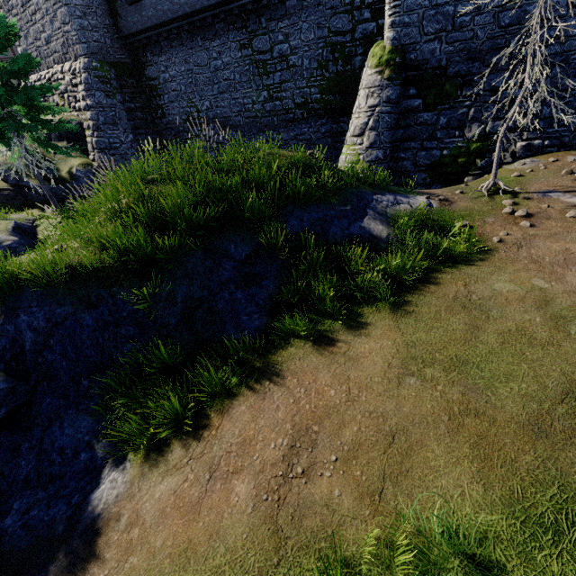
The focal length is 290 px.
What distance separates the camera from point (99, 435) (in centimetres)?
541

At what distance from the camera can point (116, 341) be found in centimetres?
596

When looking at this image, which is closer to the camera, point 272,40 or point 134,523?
point 134,523

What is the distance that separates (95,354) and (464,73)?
15.9m

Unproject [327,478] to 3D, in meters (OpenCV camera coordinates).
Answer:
(0.56, 2.73, 4.13)

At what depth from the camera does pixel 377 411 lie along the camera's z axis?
15.1 feet

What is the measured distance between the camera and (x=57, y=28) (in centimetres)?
1981

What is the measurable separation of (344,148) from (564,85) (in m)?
8.41

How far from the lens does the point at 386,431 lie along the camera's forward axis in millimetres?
4395

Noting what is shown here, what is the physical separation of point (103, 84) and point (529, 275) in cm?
2661

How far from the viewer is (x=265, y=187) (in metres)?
7.69

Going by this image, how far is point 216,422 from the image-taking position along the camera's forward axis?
513 cm

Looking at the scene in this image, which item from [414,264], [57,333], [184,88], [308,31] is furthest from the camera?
[184,88]

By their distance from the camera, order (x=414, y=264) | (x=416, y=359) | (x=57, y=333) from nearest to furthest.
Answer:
1. (x=416, y=359)
2. (x=57, y=333)
3. (x=414, y=264)

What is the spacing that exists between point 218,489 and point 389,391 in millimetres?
3060

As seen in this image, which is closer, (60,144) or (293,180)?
(293,180)

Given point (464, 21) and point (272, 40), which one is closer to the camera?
point (464, 21)

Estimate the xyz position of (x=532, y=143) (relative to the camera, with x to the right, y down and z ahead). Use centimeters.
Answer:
(984, -582, 1160)

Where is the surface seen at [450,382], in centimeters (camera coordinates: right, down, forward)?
(268, 155, 476)

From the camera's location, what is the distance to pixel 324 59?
53.6ft

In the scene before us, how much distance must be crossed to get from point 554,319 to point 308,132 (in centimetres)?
1704

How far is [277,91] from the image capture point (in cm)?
1839

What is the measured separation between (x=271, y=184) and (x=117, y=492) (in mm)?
7062
